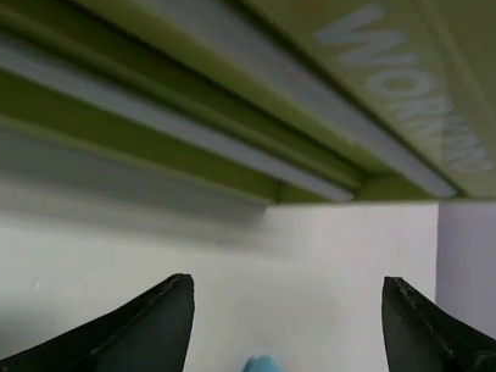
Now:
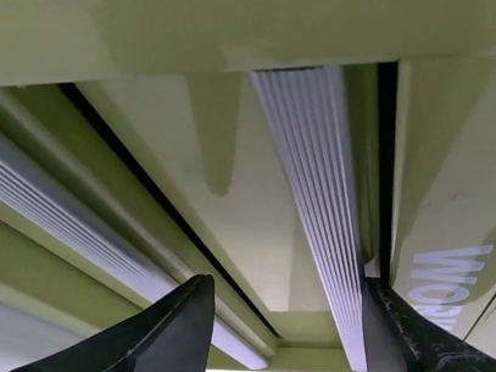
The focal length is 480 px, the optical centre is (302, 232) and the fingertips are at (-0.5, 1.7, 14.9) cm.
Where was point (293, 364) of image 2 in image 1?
[379, 194]
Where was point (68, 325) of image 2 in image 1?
[142, 165]
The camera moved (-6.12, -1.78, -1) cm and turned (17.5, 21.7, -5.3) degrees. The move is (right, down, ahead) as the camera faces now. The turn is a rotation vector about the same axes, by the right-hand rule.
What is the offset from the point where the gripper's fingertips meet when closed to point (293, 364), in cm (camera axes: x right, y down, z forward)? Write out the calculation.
In image 1: (379, 194)
Lens distortion: small
With the camera's turn undone = (379, 194) rotated by (-17.5, -21.7, 5.3) degrees = (189, 343)
Disparity in x = 189 - 293 = -104 px
Pixels from centre = 189 - 302 = -113 px
Depth = (focal length × move right - pixels from centre × move ahead) / disparity = (480 × (-6.12) - (-113) × (-1)) / (-104) = (-2937.6 - 113) / (-104) = -3050.6 / (-104) = 29.3 cm
Right of the camera = (x - centre x) × depth / focal length = (293 - 302) × 29.3 / 480 = -0.5 cm
Down from the camera = (y - centre y) × depth / focal length = (364 - 232) × 29.3 / 480 = 8.1 cm
From the fingertips = (right, down, depth) - fingertips = (-0.5, 8.1, 29.3) - (-0.5, 1.7, 14.9) = (0.0, 6.4, 14.4) cm
Would the fingertips close on that exact spot? no
